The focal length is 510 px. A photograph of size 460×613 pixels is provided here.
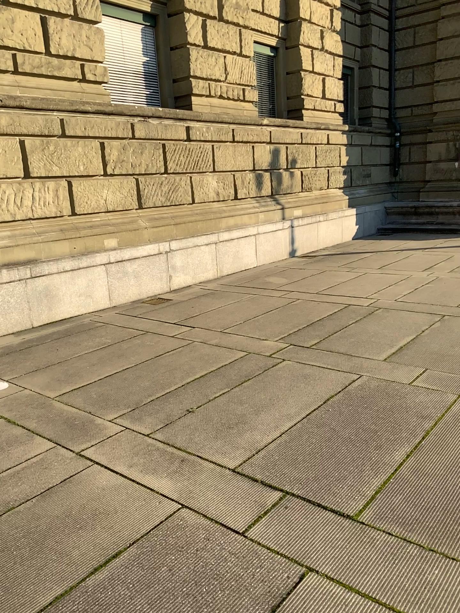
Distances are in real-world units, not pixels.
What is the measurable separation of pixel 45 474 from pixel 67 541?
2.17 ft

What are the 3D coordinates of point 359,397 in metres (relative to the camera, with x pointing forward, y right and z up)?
(3.72, 0.96, -0.72)

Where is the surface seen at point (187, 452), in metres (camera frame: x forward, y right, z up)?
(3.10, -0.26, -0.93)

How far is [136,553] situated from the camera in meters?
2.26

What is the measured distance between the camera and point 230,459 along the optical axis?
9.89ft

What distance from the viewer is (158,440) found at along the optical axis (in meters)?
3.26

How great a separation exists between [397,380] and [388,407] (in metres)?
0.51

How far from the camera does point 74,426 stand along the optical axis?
3.53 metres

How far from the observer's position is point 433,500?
2.47 m

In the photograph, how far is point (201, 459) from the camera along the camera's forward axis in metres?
3.01

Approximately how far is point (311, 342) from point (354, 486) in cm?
237

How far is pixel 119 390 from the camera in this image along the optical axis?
4.12 metres

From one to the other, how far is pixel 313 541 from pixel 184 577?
0.56 metres

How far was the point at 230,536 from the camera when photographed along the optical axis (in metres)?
2.33

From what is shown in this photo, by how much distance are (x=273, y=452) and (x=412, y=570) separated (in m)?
1.18

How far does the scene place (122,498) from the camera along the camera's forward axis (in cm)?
266

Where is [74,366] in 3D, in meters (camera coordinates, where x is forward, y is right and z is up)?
(4.72, -1.44, -0.62)
